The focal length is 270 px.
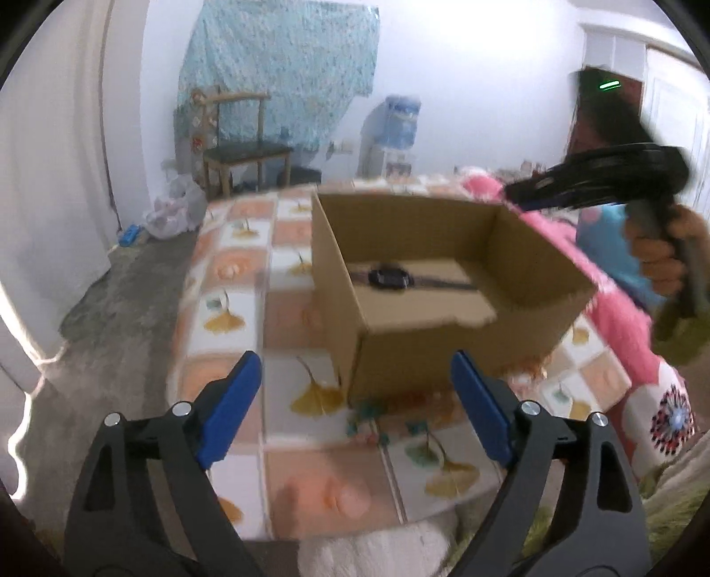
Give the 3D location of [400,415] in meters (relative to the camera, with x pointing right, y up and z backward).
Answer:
(0.039, -0.119, -0.221)

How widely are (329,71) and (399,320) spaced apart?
5.906 feet

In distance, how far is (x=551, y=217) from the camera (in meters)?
0.64

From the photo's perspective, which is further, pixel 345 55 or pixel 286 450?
pixel 345 55

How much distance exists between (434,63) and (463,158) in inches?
32.97

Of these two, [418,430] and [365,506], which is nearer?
[365,506]

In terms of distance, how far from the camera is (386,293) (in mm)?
346

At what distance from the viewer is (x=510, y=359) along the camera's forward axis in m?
0.25

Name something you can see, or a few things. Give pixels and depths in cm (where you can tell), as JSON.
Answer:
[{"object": "beaded bracelet", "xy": [376, 421]}, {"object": "tablecloth", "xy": [230, 274], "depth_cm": 33.8}]

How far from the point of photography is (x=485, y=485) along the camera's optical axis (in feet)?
0.55

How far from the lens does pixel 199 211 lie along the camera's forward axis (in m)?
1.25

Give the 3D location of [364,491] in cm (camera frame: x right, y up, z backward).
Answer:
(0.6, -16.0, -16.4)

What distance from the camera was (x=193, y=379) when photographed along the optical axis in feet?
0.70

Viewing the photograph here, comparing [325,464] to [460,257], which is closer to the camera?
[325,464]

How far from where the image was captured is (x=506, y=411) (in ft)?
0.22

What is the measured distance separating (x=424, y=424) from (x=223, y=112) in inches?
75.42

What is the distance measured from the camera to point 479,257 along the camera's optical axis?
0.45m

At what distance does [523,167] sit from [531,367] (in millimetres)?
1399
